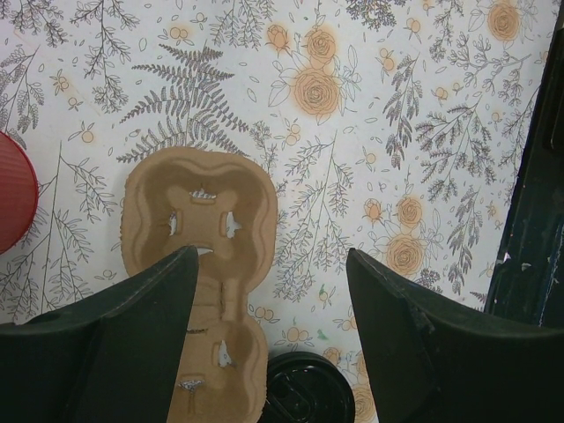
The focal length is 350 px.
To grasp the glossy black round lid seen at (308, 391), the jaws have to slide right.
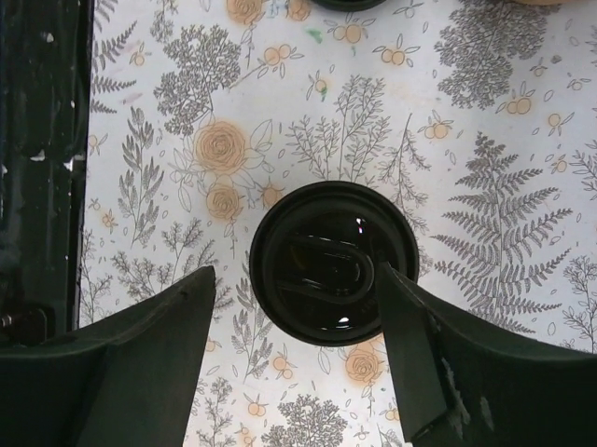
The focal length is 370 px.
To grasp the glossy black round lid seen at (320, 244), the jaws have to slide right.
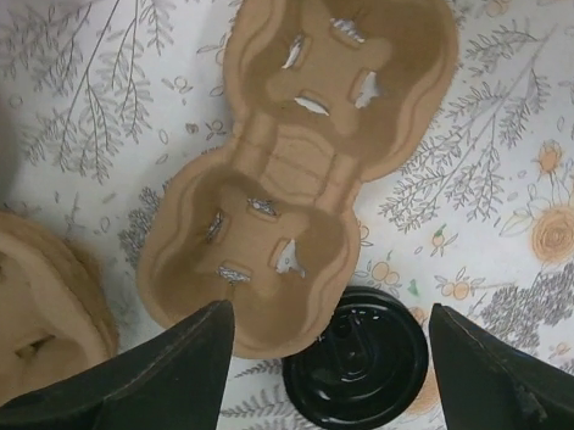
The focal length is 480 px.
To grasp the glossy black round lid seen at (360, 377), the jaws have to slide right.
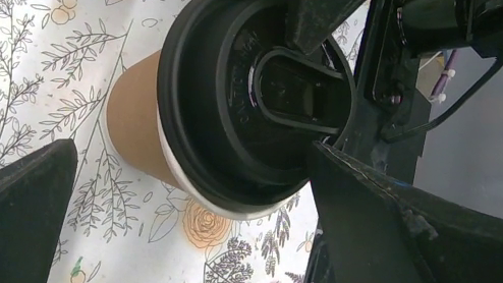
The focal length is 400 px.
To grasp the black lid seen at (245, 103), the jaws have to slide right.
